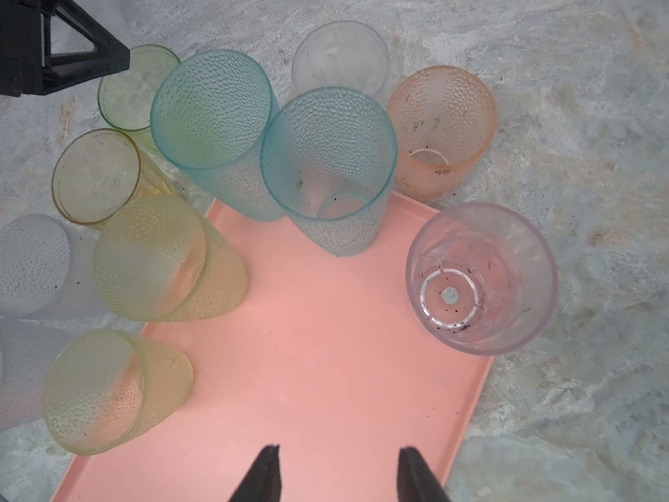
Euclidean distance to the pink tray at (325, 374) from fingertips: 19.1 centimeters
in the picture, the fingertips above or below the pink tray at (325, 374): below
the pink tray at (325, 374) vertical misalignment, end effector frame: 11.1 centimeters down
